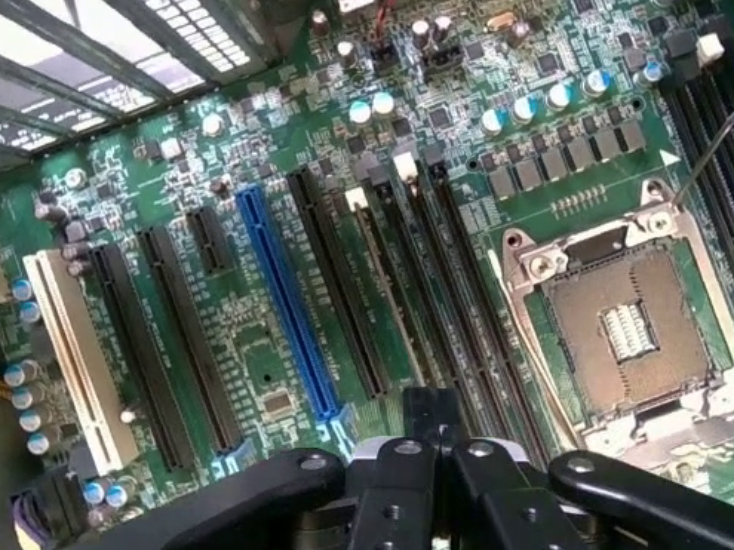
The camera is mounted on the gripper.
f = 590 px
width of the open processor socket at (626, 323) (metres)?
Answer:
Approx. 0.078 m.
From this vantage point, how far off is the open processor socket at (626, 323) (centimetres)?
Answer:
Approx. 22.0 cm.
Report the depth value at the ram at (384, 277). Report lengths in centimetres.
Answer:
Approx. 22.0 cm.
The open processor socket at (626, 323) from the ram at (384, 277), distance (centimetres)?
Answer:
Approx. 9.3 cm.
